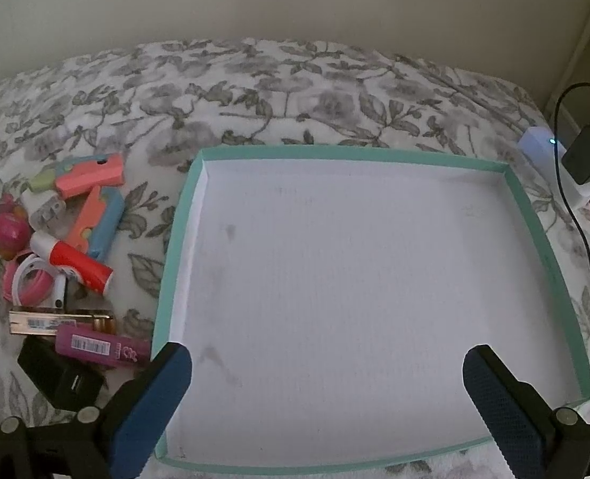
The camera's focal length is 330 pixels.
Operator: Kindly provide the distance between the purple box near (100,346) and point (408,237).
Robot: around 23.4 centimeters
